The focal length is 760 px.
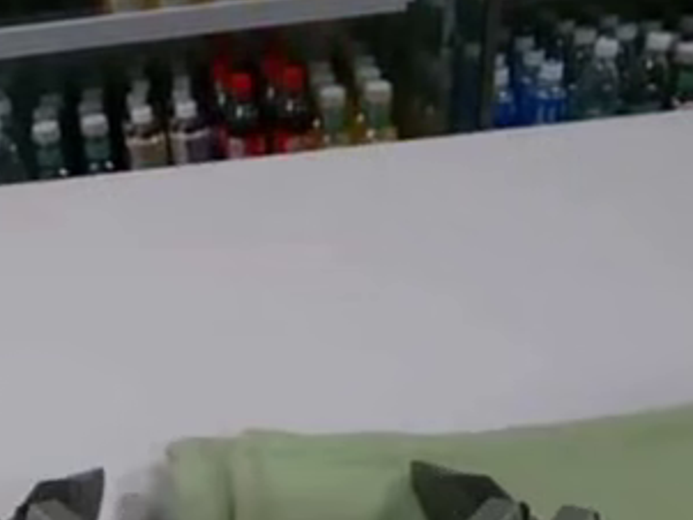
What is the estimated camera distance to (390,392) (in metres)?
0.274

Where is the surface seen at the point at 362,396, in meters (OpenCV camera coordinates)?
(0.005, 0.049, 0.271)

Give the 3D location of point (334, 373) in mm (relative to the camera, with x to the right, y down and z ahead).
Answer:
(-5, 42, 282)

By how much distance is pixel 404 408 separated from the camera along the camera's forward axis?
26.7 centimetres

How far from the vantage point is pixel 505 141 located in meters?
0.447

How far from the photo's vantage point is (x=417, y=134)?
119.5cm

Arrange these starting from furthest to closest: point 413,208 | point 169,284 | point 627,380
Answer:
point 413,208 > point 169,284 > point 627,380

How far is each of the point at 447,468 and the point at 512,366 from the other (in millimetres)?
59

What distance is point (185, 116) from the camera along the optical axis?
111.3cm

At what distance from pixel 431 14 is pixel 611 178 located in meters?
0.719

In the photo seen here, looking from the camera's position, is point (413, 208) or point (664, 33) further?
point (664, 33)

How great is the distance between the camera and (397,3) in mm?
1100

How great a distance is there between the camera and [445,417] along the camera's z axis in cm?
26.4

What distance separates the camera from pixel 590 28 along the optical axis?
4.378 ft

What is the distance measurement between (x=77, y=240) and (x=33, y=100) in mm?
928

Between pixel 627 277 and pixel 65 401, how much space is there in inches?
9.12

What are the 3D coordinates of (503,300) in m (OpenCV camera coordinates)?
(0.061, 0.017, 0.321)

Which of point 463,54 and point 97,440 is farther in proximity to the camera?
point 463,54

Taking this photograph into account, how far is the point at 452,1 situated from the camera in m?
1.035

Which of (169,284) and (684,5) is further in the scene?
(684,5)

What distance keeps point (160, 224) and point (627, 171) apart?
237mm

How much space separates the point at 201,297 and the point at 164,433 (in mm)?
80

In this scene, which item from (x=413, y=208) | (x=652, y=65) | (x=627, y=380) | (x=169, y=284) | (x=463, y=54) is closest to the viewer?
(x=627, y=380)
